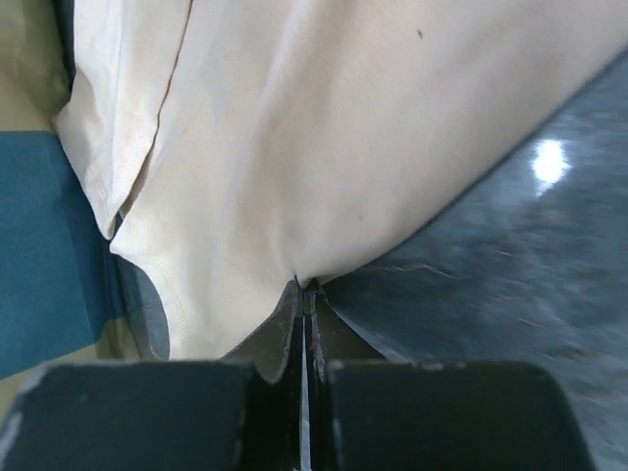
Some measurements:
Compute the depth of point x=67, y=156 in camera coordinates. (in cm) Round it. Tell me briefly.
Roughly 29 cm from the viewpoint.
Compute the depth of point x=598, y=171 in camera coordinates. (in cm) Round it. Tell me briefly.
Roughly 8 cm from the viewpoint.
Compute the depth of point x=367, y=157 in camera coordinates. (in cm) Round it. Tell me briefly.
Roughly 12 cm from the viewpoint.
